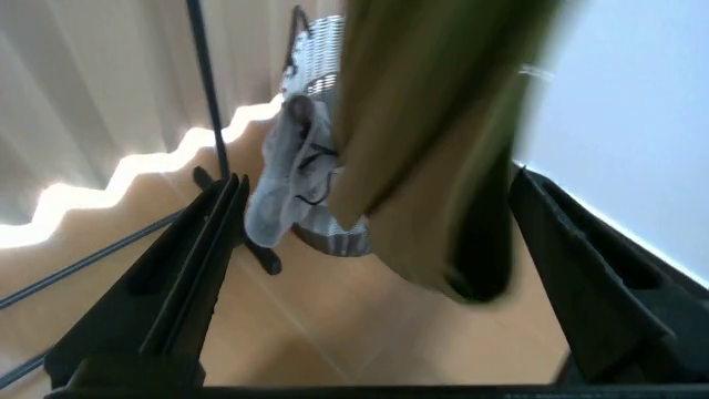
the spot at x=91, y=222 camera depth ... 92.0 centimeters
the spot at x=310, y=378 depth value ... 77.1 centimeters
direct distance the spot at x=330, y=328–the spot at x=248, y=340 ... 18.6 centimeters
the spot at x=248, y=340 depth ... 80.7 centimeters
